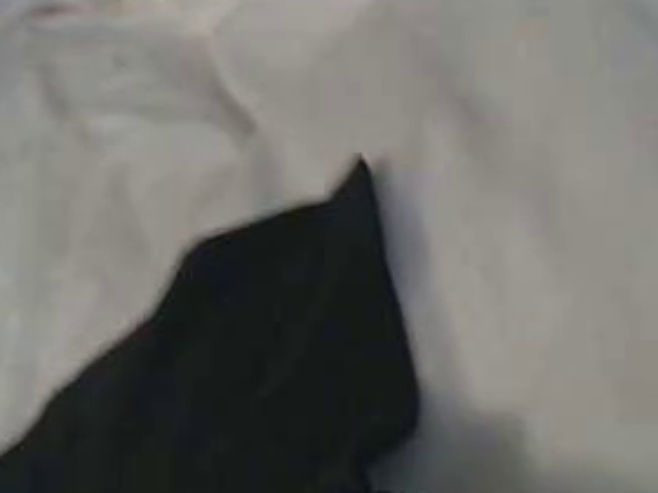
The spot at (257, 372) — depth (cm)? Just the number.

30.8

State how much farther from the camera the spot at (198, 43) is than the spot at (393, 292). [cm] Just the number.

38.4

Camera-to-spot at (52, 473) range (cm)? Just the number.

34.5

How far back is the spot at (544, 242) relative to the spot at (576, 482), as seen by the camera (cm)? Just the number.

5.1

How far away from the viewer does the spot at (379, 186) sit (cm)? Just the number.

33.9

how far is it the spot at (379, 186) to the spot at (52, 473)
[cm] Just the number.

16.5

